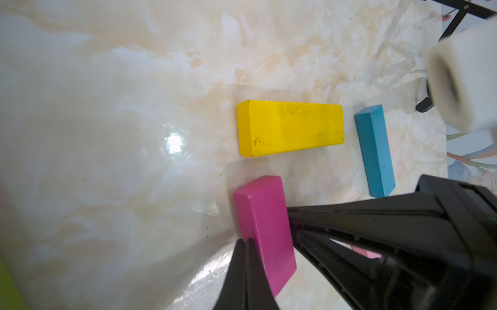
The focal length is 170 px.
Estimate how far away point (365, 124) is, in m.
0.171
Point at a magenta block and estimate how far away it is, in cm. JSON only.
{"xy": [259, 198], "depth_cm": 9.3}
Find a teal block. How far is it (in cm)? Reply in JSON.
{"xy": [370, 118], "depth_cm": 16.6}
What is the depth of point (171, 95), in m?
0.087
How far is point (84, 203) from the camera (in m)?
0.069
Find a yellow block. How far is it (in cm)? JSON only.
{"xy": [278, 127], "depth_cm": 10.3}
